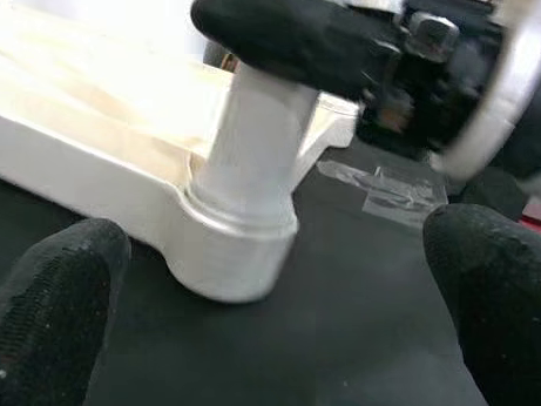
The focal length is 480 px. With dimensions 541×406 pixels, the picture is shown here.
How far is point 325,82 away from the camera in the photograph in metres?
0.166

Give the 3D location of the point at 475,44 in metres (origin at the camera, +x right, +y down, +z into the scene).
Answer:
(0.064, -0.050, 0.151)

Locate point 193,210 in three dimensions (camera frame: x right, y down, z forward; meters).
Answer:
(-0.035, 0.003, 0.213)

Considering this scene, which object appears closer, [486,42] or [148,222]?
[486,42]

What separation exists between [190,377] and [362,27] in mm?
141

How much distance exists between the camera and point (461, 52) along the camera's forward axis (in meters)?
0.150

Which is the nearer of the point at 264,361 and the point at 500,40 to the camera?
the point at 500,40

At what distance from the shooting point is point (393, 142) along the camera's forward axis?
179 millimetres

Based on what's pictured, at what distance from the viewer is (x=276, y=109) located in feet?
0.608

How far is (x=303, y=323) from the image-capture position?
0.774 ft

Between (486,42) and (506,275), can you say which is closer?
(506,275)

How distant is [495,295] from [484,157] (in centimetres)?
9.1

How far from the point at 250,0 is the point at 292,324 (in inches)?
5.78

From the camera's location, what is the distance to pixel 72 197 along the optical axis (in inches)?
9.67

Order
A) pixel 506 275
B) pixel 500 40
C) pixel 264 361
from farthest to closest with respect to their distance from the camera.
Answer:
pixel 264 361 > pixel 500 40 > pixel 506 275

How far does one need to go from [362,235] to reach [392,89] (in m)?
0.211

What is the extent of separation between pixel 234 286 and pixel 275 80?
97 millimetres

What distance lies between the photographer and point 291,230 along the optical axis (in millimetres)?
228

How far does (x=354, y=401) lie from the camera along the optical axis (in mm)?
201

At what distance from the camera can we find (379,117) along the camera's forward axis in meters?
0.170

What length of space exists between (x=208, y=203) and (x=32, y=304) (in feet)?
0.478

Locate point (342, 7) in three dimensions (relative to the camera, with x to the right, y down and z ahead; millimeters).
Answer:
(24, -66, 162)

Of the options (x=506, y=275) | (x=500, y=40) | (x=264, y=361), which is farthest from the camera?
(x=264, y=361)
